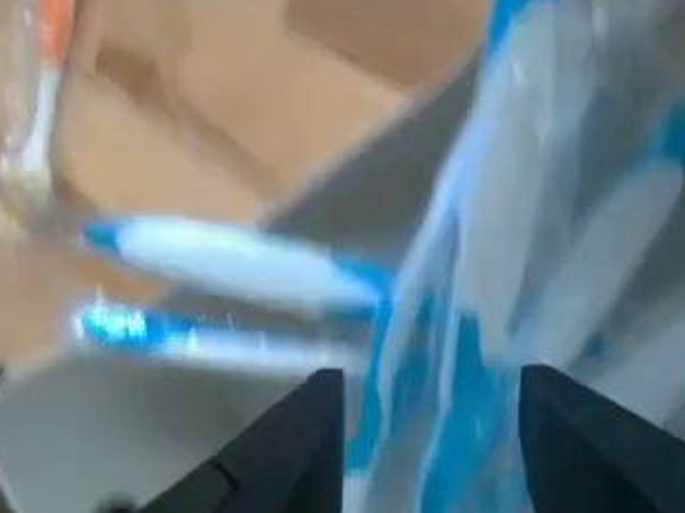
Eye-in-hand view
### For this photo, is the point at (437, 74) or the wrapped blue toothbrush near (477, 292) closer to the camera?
wrapped blue toothbrush near (477, 292)

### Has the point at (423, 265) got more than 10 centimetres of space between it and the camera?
yes

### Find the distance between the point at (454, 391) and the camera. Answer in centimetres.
14.2

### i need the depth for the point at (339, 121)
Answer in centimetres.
21.3

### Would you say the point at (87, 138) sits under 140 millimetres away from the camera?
no

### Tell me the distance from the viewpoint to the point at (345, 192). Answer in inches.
8.5

